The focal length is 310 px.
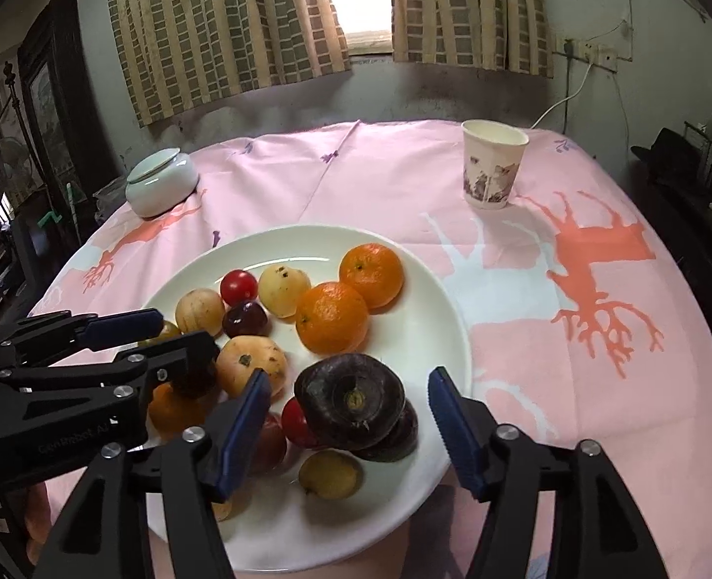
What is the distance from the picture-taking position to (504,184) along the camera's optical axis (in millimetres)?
274

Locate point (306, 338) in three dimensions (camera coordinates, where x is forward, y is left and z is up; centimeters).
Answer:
(17.9, 3.0, -2.9)

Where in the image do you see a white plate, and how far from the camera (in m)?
(425, 329), 0.191 m

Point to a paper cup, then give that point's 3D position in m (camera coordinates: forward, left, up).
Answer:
(492, 166), at (0.261, -0.134, 0.121)

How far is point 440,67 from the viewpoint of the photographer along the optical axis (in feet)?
2.454

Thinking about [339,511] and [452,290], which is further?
[452,290]

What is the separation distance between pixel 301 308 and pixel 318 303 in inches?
0.52

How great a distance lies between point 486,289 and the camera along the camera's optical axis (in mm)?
223

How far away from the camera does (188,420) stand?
0.147m

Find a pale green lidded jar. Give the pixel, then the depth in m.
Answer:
[160, 185], 0.397 m

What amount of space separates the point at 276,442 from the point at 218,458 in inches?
3.05

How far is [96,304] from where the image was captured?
0.286 meters

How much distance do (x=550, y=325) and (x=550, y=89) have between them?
966mm

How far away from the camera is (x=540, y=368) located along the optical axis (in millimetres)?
168

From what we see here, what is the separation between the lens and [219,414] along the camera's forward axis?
3.28 inches

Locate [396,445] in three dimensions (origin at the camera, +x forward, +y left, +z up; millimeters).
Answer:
(134, -20, -76)

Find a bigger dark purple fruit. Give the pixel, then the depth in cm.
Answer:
[351, 401], 12.6 cm

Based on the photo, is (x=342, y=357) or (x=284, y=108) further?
(x=284, y=108)

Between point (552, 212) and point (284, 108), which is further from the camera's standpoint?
point (284, 108)

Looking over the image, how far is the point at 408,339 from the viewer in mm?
196

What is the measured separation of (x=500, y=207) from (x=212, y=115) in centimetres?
116.8
